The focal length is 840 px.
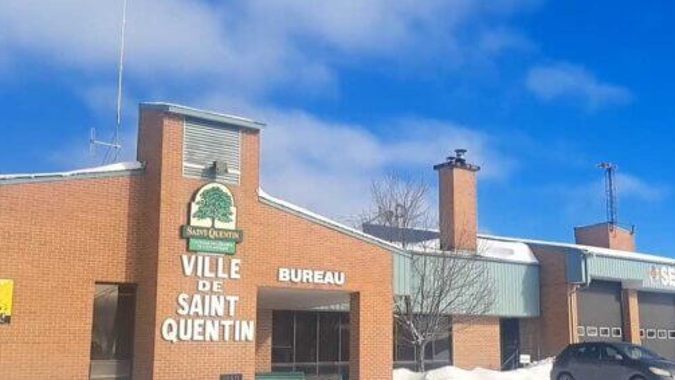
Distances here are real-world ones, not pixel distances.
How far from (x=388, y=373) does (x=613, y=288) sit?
1448 centimetres

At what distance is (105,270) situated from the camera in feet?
63.7

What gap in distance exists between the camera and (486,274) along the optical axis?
29.7 metres

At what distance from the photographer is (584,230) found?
133 feet

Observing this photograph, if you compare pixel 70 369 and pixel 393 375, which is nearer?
pixel 70 369

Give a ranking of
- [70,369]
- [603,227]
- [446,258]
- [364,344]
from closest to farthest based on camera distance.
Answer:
[70,369]
[364,344]
[446,258]
[603,227]

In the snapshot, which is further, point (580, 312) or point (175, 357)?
point (580, 312)

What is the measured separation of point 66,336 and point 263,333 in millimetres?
7850

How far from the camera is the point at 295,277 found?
21.5 metres

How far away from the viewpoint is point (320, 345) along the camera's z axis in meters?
28.0

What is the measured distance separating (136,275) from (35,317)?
229 cm

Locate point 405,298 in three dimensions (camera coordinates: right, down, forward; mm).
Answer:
(2232, 3532, 27131)

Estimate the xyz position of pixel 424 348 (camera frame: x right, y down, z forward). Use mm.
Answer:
(2917, 5295, 27818)

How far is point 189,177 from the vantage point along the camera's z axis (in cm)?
2014

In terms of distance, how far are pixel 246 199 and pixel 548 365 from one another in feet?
44.1

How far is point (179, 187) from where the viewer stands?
19962 millimetres

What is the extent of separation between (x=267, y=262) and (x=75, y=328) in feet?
15.1

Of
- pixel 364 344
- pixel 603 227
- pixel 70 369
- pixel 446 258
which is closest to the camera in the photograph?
pixel 70 369

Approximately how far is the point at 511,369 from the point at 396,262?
7187mm

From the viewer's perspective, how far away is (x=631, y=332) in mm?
32981

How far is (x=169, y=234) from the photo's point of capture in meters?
19.6

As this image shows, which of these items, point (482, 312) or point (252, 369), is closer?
point (252, 369)

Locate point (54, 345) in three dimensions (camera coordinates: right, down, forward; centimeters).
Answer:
(-584, 327, 1859)
